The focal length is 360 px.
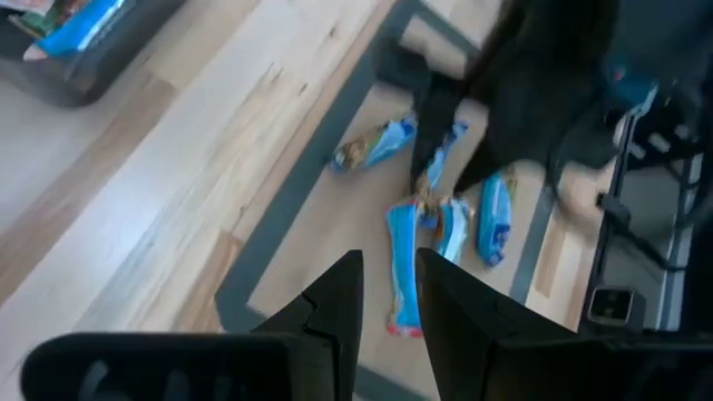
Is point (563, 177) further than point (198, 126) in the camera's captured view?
Yes

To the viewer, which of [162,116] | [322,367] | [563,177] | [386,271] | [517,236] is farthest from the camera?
[563,177]

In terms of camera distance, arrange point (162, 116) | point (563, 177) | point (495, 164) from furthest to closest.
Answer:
point (563, 177)
point (162, 116)
point (495, 164)

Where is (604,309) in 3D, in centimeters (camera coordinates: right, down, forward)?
(28.4, 12.2, 41.4)

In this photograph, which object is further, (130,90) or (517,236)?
(517,236)

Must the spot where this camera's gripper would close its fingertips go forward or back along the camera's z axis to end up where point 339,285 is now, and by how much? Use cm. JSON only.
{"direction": "back", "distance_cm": 3.0}

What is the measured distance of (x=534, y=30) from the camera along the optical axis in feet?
0.631

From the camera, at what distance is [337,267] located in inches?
3.55

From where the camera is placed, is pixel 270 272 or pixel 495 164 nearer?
pixel 495 164

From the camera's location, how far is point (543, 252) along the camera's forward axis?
16.98 inches

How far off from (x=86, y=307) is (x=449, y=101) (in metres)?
0.294

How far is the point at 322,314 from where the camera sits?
6.6 cm

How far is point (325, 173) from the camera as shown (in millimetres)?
347

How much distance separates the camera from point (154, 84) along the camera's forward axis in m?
0.305

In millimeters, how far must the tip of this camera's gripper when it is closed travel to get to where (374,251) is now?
243

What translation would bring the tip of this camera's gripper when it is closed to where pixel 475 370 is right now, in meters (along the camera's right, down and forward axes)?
(0.011, 0.011, -0.045)

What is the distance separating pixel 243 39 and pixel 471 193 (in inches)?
11.26

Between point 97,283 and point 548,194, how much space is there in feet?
1.569

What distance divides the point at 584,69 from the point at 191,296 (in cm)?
30.6

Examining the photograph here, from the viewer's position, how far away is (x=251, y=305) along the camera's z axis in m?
0.300

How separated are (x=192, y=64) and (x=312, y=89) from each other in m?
0.110

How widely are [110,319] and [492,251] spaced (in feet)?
1.109

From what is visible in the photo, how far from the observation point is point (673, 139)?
660 mm

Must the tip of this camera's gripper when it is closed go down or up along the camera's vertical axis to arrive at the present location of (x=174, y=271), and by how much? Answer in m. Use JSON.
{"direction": "down", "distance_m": 0.034}

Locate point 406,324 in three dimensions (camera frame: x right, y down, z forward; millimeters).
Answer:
(43, 112, 333)

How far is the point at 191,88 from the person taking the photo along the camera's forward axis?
31.5cm

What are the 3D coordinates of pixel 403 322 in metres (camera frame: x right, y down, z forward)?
(0.041, 0.109, 0.332)
